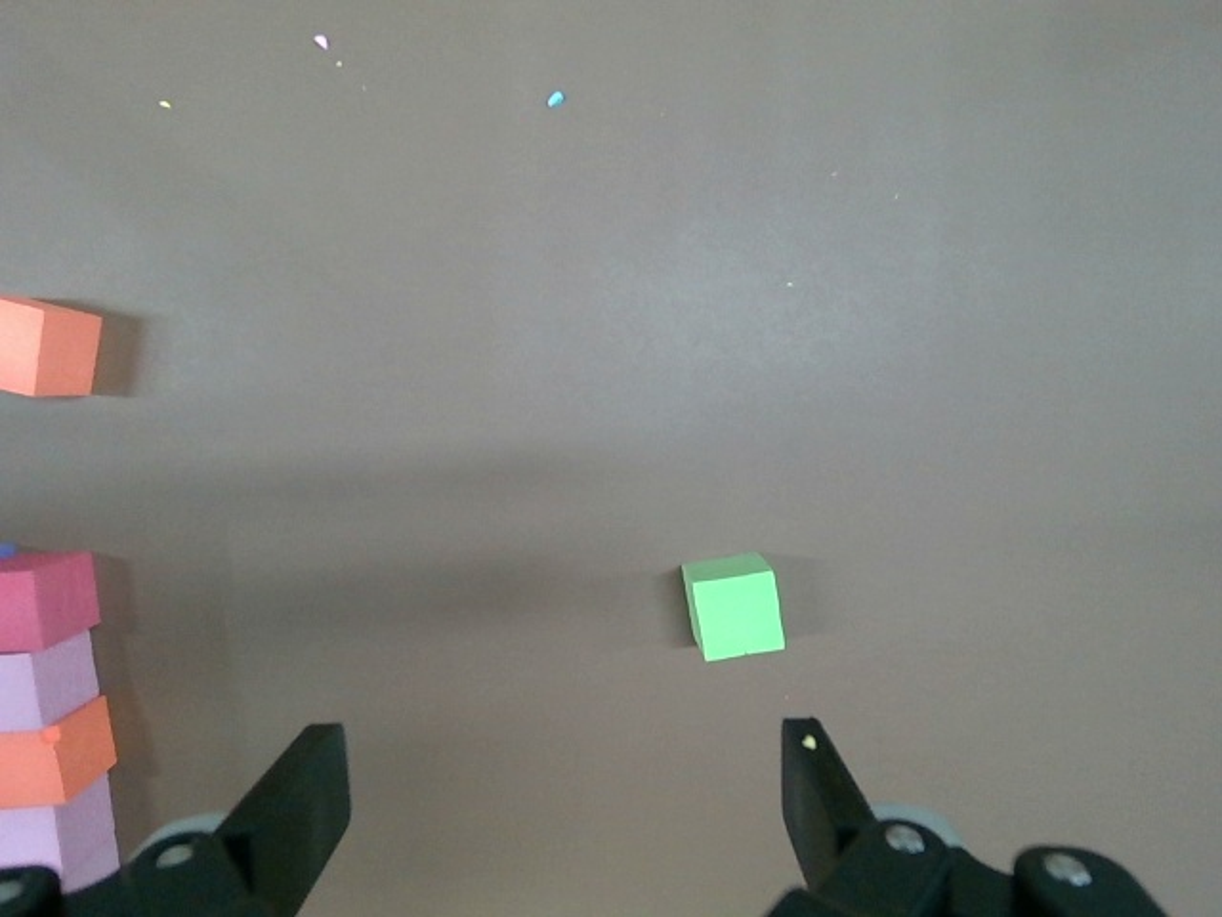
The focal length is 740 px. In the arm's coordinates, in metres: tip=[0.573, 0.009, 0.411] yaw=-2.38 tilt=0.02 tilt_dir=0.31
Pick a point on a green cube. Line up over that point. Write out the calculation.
Green cube: at (732, 591)
Going straight down, the gripper lands at: (607, 481)
Offset right in the picture ≈ 0.090 m
Offset up in the picture ≈ -0.072 m
Picture right, in the arm's axes = (cos(yaw), sin(yaw)) = (cos(-2.38), sin(-2.38)) = (-0.724, -0.690)
Picture up, in the arm's axes = (-sin(yaw), cos(yaw)) = (0.690, -0.724)
Move = offset right * picture right + offset up * picture up = 0.090 * (-0.724, -0.690) + (-0.072) * (0.690, -0.724) = (-0.115, -0.010) m
Target = tip + move = (0.573, 0.009) + (-0.115, -0.010) = (0.458, -0.001) m
Length of the move = sqrt((-0.115)^2 + (-0.010)^2) = 0.115 m
Lined up before the move (within 0.02 m)? 0.115 >= 0.02, so no
